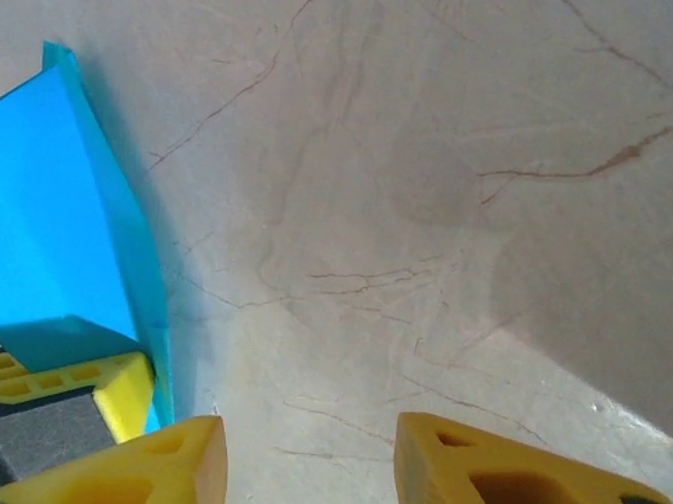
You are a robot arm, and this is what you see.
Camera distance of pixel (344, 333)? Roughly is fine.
14 centimeters.
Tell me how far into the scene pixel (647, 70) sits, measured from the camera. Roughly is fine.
8 centimeters.
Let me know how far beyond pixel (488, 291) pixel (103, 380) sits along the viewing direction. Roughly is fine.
8 centimeters.
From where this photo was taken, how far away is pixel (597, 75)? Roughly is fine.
8 centimeters.
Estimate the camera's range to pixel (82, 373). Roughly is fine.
19 centimeters.
